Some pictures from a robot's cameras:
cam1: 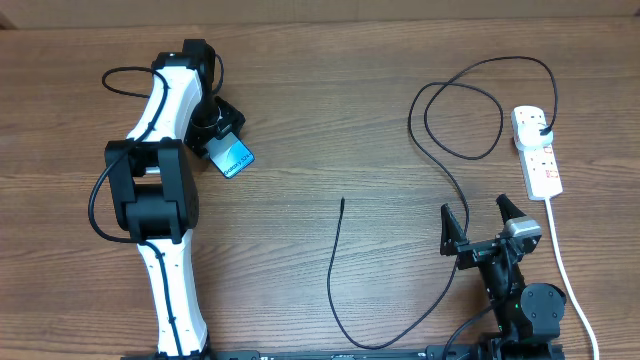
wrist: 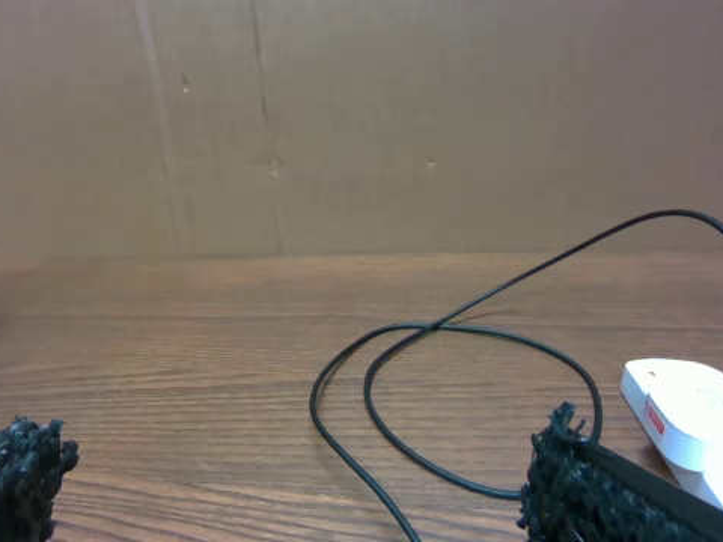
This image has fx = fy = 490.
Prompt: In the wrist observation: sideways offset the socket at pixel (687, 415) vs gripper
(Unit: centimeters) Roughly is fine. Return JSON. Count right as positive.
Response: {"right_cm": 22}

